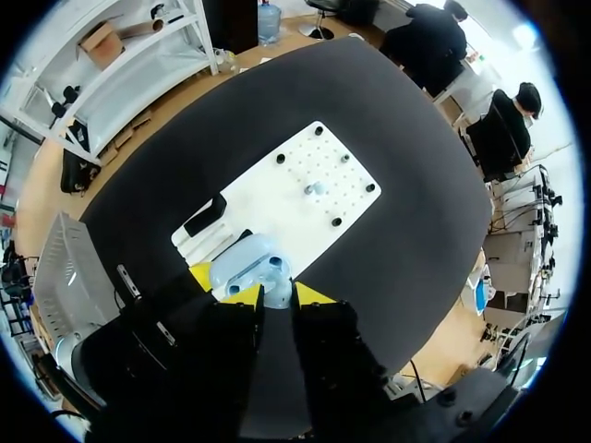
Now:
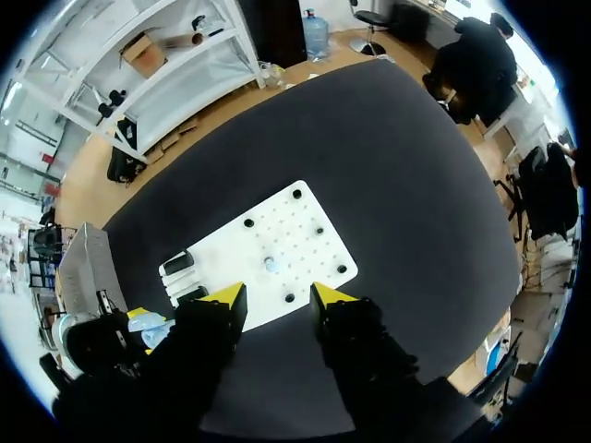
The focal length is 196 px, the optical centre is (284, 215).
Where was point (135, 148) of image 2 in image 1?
[88, 150]
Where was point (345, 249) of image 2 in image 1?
[368, 173]
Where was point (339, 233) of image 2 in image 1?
[360, 161]
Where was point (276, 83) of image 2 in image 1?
[229, 68]
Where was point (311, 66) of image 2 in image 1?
[262, 51]
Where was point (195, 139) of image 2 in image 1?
[150, 132]
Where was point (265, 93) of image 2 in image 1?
[218, 79]
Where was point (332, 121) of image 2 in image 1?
[328, 79]
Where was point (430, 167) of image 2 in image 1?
[407, 114]
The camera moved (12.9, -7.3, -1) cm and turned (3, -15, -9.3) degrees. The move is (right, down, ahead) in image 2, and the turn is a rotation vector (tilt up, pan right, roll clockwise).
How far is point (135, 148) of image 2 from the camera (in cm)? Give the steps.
Same point in image 1: (88, 150)
Lens distortion: too large to triangulate
Depth by eye ~ 116.3 cm
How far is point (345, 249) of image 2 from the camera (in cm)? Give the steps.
Same point in image 1: (368, 173)
Lens distortion: too large to triangulate
Depth by eye ~ 25.8 cm
